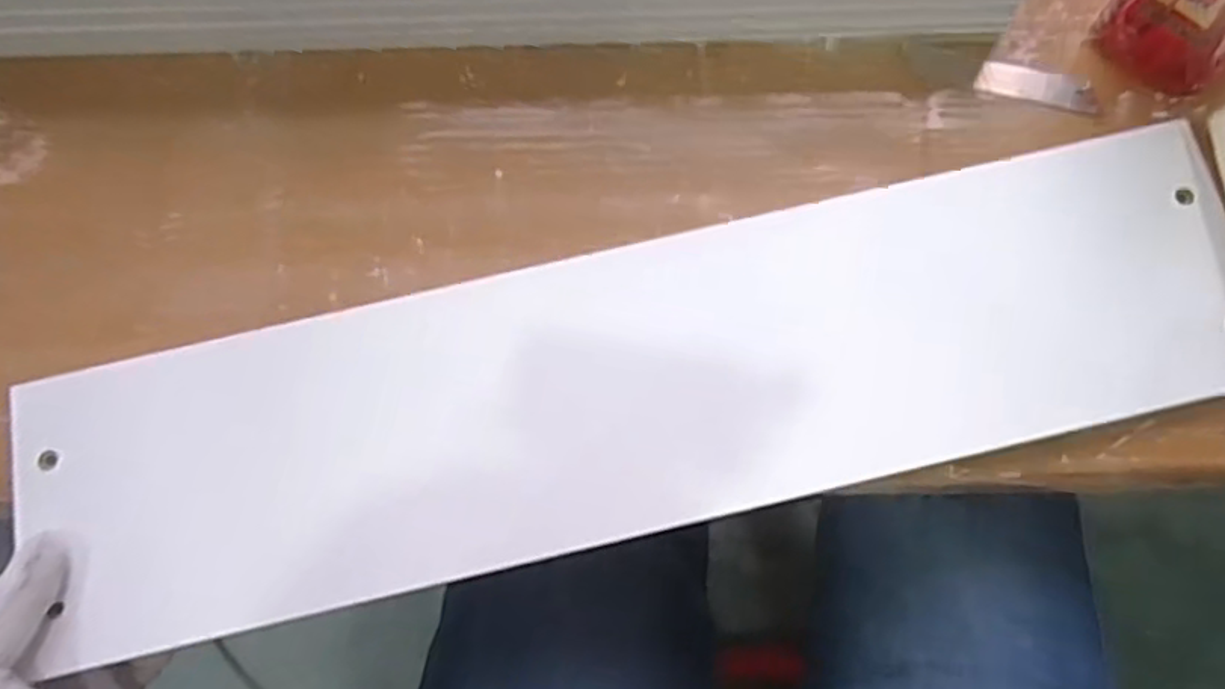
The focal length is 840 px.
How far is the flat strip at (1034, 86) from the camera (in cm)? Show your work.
Edge pixels: (976, 75), (1095, 100)
True size: about 6.1 cm
Size in pixels = sqrt((1095 - 976)^2 + (100 - 75)^2) = 122 px
Distance from the camera = focal length * true size / size in pixels = 840 * 6.1 / 122 = 42.0 cm
